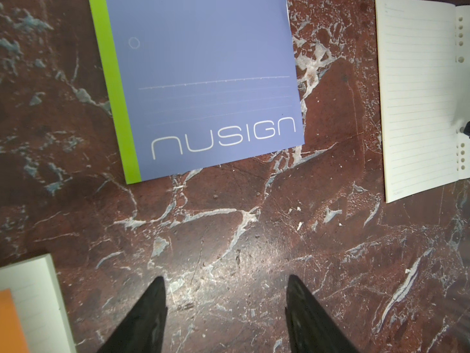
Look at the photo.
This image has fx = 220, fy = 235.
the page at pixel x=416, y=40 distance along gripper axis ... 222 millimeters
the page at pixel x=416, y=40 in-plane fingertip correction ... right 223 millimeters and up 92 millimeters
